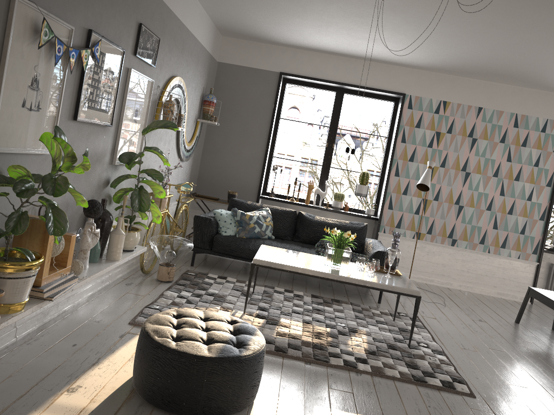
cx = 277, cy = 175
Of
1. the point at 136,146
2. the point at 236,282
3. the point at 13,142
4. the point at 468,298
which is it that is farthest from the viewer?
the point at 468,298

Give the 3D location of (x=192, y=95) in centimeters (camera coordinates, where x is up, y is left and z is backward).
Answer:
(99, 106, -601)

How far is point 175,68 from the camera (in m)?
5.12

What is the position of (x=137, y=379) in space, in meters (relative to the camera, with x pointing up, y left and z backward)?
(-1.09, 0.74, -2.55)

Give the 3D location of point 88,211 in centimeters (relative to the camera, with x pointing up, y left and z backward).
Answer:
(-25, 130, -330)

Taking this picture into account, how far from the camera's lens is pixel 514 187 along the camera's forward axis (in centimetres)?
681

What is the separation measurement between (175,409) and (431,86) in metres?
5.75

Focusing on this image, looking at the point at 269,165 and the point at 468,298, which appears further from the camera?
the point at 269,165

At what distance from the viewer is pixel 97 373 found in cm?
273

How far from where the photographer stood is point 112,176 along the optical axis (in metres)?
4.00

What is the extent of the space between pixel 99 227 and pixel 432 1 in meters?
3.39

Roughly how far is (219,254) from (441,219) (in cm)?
337

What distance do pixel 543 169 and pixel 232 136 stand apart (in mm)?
4461

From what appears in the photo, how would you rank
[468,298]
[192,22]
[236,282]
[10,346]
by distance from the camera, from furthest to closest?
[468,298], [192,22], [236,282], [10,346]

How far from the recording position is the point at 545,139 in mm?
6762

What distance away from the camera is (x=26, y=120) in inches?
103

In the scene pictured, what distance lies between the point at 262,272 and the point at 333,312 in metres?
1.34

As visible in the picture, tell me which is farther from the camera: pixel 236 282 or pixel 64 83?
pixel 236 282

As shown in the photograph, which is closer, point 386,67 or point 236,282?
point 236,282

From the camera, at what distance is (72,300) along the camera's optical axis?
3634 mm

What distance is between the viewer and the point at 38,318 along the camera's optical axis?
317 centimetres

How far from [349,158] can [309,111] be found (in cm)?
3386

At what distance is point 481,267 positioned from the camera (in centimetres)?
686
